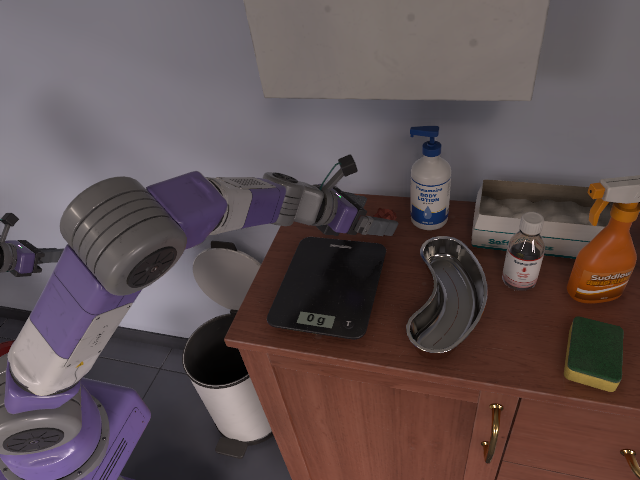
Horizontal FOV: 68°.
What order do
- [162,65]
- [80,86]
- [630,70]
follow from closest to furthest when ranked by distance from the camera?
[630,70] < [162,65] < [80,86]

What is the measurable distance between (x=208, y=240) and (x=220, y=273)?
0.099 m

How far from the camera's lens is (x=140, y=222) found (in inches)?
18.11

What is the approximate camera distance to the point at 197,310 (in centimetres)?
158.7

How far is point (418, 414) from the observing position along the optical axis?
2.728ft

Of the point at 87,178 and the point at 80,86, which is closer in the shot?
the point at 80,86

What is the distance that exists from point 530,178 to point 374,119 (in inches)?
12.72

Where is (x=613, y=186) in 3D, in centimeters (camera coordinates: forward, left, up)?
(62.1, -38.2, 7.0)

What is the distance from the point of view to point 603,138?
2.734ft

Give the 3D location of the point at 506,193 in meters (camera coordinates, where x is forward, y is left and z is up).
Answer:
(0.918, -0.359, 0.090)

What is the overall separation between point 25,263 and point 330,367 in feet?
2.496

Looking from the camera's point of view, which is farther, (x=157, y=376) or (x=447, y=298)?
(x=157, y=376)

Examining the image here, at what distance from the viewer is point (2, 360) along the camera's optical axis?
24.70 inches

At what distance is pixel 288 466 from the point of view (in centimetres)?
115.5

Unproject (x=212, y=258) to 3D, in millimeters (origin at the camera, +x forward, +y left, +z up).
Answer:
(1309, 295, -51)

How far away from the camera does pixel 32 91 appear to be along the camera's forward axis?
1.122 metres

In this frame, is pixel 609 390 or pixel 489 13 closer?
pixel 489 13

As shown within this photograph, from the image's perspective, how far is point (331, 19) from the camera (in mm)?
651

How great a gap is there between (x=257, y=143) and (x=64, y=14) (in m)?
0.455

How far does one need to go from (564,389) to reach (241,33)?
2.606 ft

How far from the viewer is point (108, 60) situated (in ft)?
3.294

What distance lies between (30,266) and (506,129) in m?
1.061

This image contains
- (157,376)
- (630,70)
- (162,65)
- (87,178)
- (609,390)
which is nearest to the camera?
(609,390)
